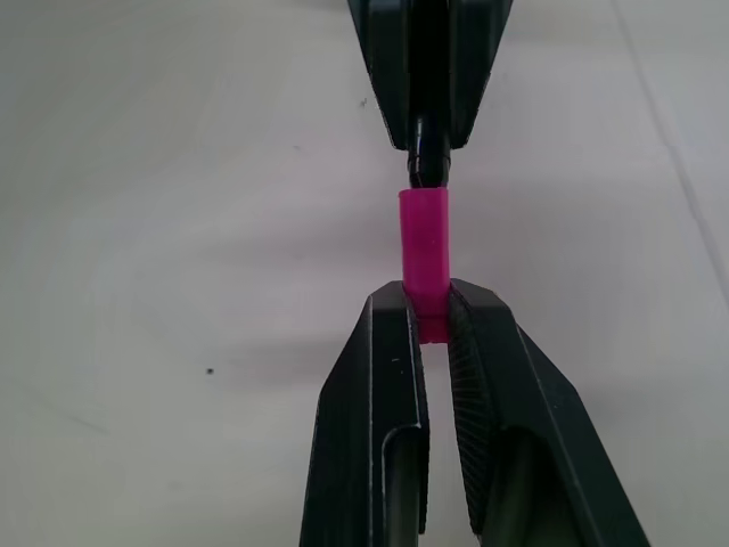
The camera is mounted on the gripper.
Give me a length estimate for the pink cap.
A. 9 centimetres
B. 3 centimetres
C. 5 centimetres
B
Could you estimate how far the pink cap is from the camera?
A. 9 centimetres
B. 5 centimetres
A
